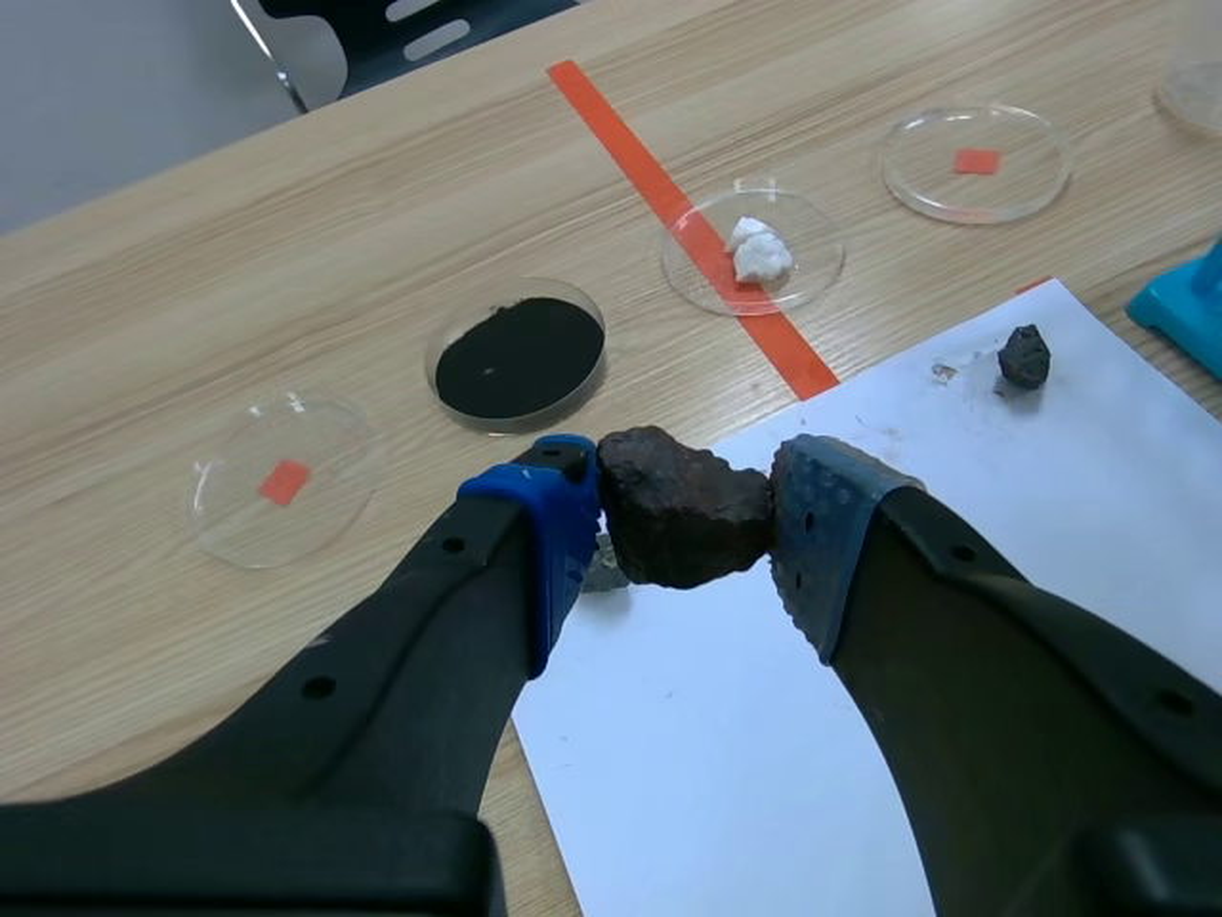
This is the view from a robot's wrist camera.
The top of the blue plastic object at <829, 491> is 16.7 centimeters above the table.
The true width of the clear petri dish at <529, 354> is 9.2 centimeters.
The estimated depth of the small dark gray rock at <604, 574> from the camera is 28.6 centimeters.
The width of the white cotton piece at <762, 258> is 2.8 centimeters.
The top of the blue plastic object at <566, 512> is 17.2 centimeters above the table.
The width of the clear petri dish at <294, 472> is 9.1 centimeters.
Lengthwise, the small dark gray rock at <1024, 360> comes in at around 2.6 centimeters.
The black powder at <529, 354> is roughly 8.2 centimeters across.
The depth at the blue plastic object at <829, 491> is 12.6 centimeters.
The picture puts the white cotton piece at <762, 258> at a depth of 36.3 centimeters.
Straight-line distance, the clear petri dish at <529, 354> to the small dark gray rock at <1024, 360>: 21.9 centimeters.
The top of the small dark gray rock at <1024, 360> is 1.8 centimeters above the table.
